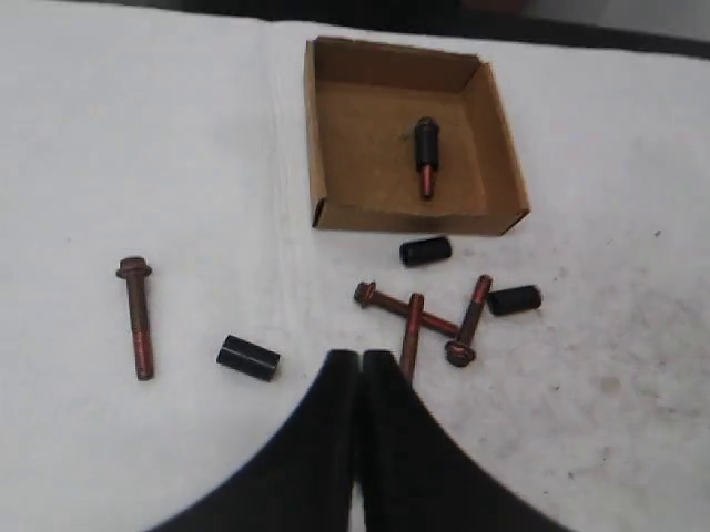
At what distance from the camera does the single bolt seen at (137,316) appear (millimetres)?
325 millimetres.
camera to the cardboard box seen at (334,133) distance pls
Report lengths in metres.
0.432 metres.
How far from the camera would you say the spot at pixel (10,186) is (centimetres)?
35.5 centimetres.
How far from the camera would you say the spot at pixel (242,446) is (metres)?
0.310 metres.
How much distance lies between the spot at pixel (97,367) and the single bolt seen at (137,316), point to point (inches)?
1.4 inches.
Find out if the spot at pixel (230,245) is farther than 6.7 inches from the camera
Yes.
